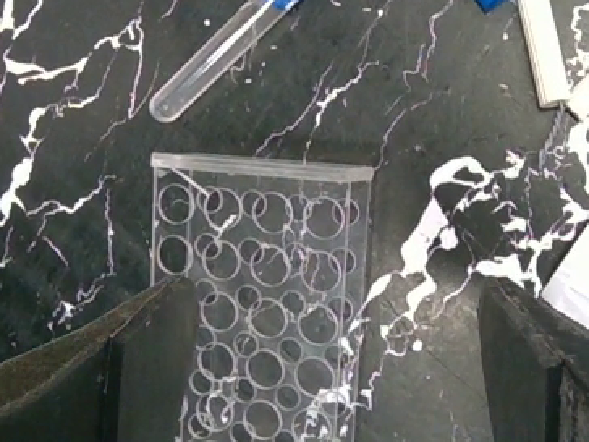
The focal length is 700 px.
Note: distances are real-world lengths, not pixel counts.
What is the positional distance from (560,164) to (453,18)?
0.217 ft

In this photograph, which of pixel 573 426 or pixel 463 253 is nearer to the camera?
pixel 573 426

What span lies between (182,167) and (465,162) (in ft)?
0.341

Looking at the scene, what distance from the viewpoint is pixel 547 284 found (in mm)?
246

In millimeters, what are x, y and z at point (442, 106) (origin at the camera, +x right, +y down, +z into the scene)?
(55, -43, 256)

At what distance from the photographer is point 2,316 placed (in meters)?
0.338

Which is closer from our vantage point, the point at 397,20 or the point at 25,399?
the point at 25,399

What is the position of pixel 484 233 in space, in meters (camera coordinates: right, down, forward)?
(0.071, 0.005, 0.255)

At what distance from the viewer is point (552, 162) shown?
24.4cm

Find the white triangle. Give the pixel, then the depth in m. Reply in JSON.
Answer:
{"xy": [541, 29], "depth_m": 0.229}

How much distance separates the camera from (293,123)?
0.278 m

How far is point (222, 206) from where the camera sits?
0.283m

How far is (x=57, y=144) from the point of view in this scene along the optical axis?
319 mm

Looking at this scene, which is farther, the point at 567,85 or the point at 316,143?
the point at 316,143

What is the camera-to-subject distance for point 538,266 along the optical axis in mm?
249

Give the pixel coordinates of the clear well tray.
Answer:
(258, 350)

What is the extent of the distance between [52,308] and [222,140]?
0.113 metres

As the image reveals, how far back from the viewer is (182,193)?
29.6cm

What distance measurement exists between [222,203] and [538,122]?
125mm
